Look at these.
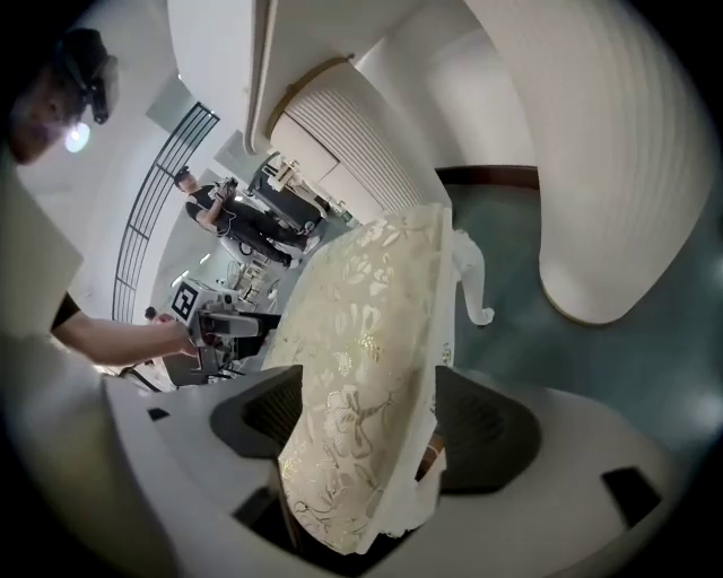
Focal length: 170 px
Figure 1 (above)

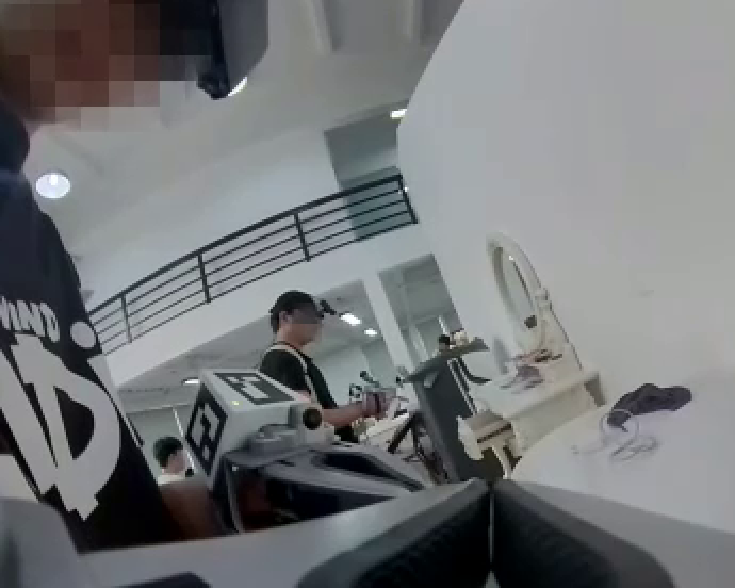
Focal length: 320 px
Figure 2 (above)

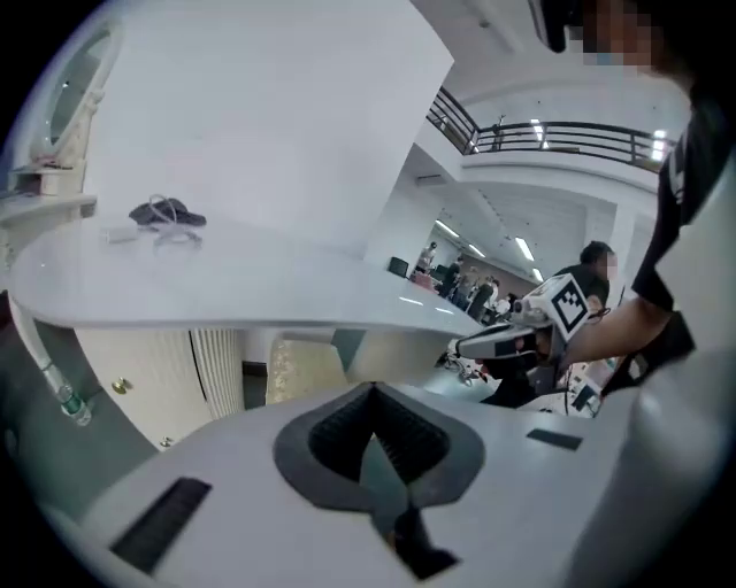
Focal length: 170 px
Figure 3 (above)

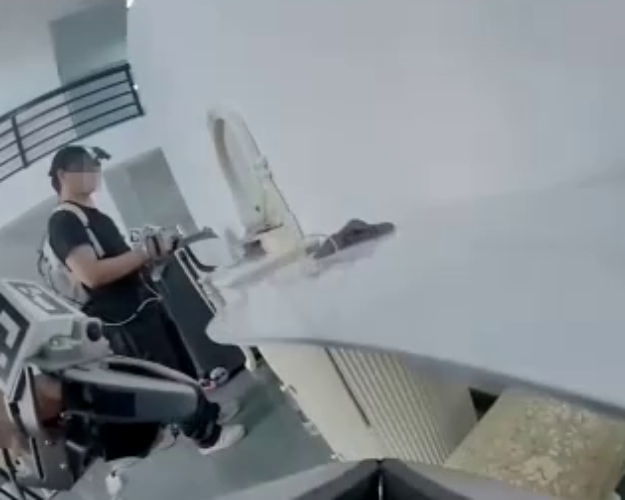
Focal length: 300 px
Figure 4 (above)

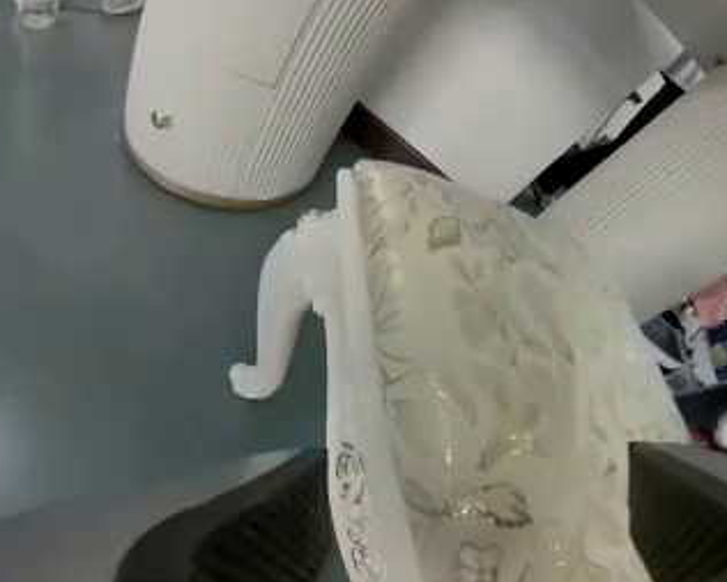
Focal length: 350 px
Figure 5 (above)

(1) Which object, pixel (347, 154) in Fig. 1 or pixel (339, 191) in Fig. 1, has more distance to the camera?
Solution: pixel (339, 191) in Fig. 1
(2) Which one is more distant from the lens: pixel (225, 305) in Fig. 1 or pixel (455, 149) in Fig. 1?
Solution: pixel (455, 149) in Fig. 1
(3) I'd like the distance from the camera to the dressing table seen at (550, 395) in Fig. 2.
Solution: 1032 mm
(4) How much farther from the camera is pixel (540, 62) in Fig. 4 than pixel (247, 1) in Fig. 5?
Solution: 76 mm
